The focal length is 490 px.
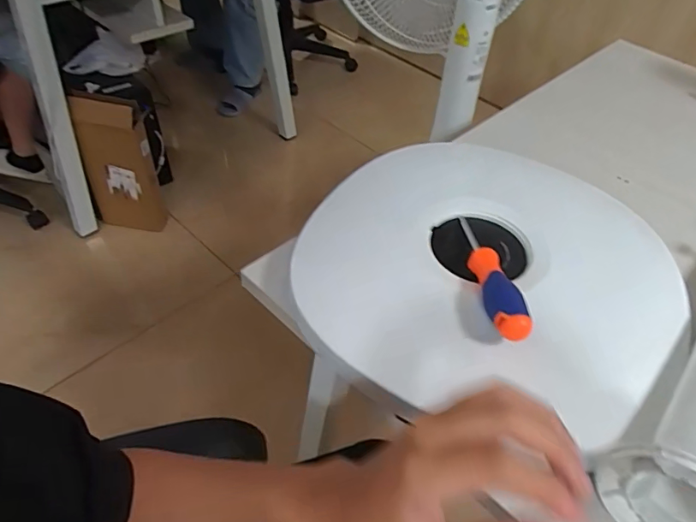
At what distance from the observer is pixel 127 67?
4.804 feet

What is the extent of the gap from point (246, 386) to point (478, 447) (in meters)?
1.11

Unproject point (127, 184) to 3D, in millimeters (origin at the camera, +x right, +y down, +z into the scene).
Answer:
(-611, -213, 1390)

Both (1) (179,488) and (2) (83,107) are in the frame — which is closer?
(1) (179,488)

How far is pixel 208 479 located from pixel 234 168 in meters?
1.59

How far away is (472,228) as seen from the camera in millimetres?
545

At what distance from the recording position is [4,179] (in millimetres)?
1462

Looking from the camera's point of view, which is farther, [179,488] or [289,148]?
[289,148]

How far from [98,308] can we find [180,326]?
216mm

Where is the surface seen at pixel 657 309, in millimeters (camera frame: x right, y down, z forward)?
(310, 48, 475)

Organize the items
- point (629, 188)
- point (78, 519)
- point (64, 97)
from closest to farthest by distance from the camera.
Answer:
point (78, 519) → point (629, 188) → point (64, 97)

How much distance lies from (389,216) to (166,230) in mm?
1147

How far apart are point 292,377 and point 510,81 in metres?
1.39

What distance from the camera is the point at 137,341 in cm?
130.7

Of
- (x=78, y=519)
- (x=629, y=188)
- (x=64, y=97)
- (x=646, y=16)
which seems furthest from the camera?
(x=646, y=16)

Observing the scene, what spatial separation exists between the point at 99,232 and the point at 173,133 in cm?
55.8

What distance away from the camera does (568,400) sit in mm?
394

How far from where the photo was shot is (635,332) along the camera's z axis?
45.9 cm

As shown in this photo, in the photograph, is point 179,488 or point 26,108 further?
point 26,108

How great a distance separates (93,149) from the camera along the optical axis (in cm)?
131.6

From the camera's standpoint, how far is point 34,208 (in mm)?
1443

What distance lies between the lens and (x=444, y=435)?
0.24 metres

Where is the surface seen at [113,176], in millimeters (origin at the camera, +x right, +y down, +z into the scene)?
(-641, -232, 1375)
